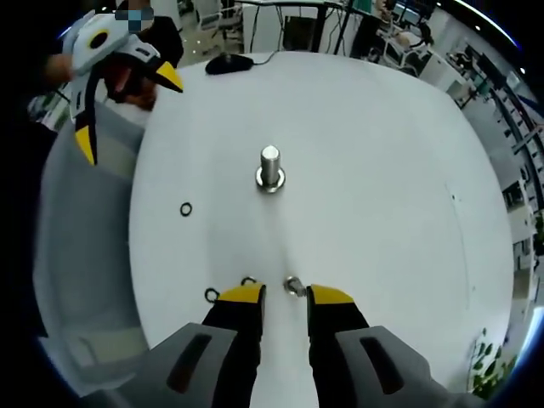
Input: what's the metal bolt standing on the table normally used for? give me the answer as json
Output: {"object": "bolt", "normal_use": "fastening parts together"}
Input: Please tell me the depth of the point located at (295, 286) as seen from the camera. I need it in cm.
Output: 18.0
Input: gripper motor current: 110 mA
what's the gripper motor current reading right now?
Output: 110 mA
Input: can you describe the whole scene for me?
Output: a white table holds an upright metal bolt, another small metal piece and a few little dark rings, with a pale plastic bin along the left side. two yellow-tipped gripper fingers reach in from the bottom, and another yellow-tipped gripper is at the top left. an office-like room with chairs and desks is visible in the background.
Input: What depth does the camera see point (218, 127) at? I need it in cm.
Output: 25.3
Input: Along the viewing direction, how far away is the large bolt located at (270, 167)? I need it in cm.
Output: 17.2
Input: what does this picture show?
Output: a gripper with yellow-tipped fingers over a white table that has a few small metal parts and dark rings on it.
